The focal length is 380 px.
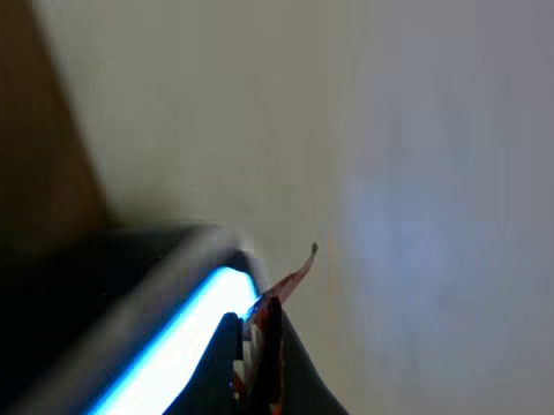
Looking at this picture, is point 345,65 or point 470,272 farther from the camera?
point 470,272

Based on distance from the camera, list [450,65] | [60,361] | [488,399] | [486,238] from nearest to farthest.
1. [60,361]
2. [450,65]
3. [486,238]
4. [488,399]

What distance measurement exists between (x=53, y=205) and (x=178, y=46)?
9.3 centimetres

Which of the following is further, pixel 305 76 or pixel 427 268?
pixel 427 268

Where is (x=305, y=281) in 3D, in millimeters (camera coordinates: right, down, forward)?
(14, 38, 194)

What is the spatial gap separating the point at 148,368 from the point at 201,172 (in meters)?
0.099

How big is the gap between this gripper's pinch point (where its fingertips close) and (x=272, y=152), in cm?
9.4

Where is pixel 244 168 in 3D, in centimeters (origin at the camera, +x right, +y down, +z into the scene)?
(-1.6, -1.8, 17.3)

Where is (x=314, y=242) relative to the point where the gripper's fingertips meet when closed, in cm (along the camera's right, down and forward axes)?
(2.5, -1.7, 8.9)

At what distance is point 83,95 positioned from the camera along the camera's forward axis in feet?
0.554

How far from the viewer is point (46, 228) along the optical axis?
6.39 inches

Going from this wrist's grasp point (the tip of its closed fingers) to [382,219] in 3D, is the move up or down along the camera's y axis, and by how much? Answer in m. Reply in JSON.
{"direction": "up", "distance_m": 0.029}

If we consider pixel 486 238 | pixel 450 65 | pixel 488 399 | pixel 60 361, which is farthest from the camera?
pixel 488 399

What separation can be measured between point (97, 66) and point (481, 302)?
0.686 ft

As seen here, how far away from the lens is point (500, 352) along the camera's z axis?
19.3cm

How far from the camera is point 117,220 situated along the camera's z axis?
195mm

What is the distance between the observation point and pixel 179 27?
0.151m

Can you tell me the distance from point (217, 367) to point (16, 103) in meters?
0.151

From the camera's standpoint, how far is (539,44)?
0.136 m

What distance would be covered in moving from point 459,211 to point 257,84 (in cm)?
10.2

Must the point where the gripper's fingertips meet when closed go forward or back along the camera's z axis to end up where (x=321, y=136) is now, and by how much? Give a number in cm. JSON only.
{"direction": "forward", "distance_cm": 6.7}

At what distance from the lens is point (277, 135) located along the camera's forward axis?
0.164 metres

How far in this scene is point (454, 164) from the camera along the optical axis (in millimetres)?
158

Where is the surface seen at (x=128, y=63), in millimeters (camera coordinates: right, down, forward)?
(-66, -64, 160)

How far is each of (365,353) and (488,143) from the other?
0.123 m

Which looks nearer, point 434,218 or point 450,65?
point 450,65

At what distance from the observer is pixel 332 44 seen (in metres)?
0.146
